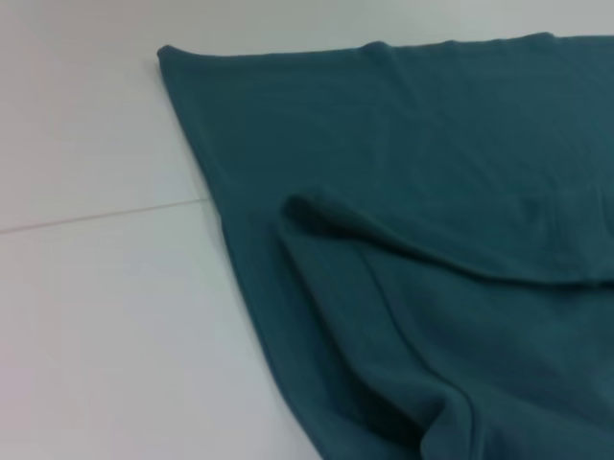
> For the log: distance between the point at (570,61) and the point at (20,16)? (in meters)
Roughly 0.490 m.
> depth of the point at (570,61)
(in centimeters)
Roughly 54.2 cm from the viewpoint.
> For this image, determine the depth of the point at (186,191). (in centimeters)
Its depth is about 34.2 cm.
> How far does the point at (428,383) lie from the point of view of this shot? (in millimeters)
I'd estimate 242 mm.
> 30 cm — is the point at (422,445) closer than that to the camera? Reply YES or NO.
YES.
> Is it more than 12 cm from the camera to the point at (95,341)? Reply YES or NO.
YES.
